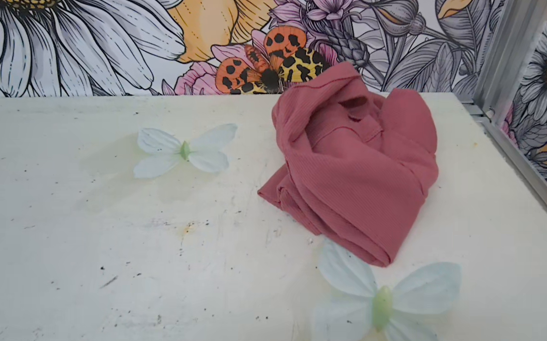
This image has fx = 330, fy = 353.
I want the depth gap: how far behind the cloth @ (349, 171) is the metal corner post @ (528, 2)? (in centimetres) Return JSON.
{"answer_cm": 13.8}
Give me the direct distance from the table @ (17, 277) to pixel (60, 268). (in centimetres) Return JSON.
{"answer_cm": 2.6}
I'd like the distance from the camera to the table @ (17, 277). (in centimetres) Return JSON.
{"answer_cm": 25.5}
How far is pixel (412, 170) from where the picture was taken? (in centimetres) Return JSON.
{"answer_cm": 24.8}
How far apart, point to point, are pixel (416, 81) and the cloth @ (349, 171)? (in centimetres) Return JSON.
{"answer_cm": 30.5}
How far back from the lens is pixel (416, 81)? (in centimetres) Return JSON.
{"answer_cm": 44.6}
